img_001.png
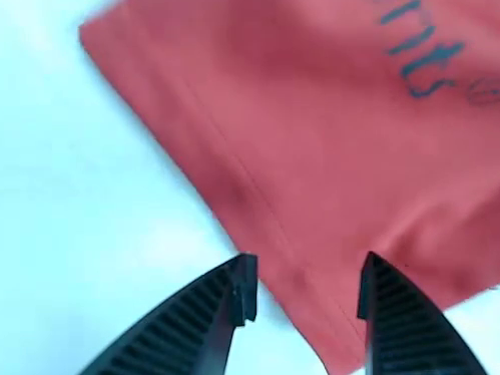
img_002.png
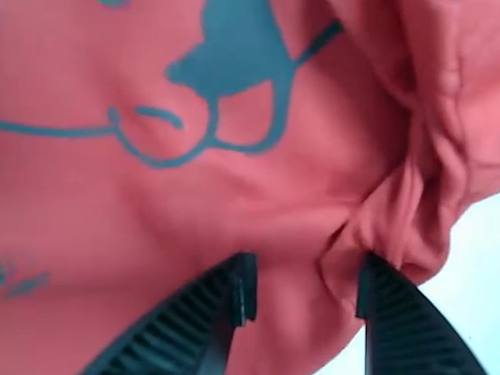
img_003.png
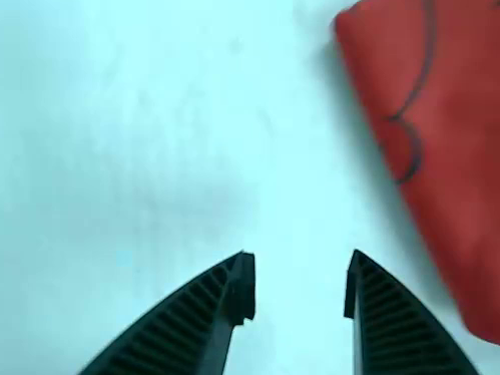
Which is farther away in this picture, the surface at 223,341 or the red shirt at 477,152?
red shirt at 477,152

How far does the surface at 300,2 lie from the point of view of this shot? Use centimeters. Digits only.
17.8

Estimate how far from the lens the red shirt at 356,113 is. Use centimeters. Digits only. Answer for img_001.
15.9

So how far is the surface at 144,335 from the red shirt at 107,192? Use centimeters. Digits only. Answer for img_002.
5.4

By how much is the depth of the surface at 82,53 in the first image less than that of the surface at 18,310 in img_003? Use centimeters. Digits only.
5.3

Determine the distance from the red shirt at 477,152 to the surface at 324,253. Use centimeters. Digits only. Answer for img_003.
6.9

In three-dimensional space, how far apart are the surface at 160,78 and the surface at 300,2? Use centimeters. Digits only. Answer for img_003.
6.3

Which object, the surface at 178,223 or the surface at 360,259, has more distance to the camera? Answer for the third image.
surface at 178,223

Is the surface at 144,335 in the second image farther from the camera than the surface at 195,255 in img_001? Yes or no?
No.

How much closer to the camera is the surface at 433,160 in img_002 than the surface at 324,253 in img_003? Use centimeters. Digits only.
5.8

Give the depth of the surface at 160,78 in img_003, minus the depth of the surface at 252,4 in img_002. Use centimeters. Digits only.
7.2

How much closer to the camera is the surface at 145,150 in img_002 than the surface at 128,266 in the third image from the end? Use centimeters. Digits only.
4.4

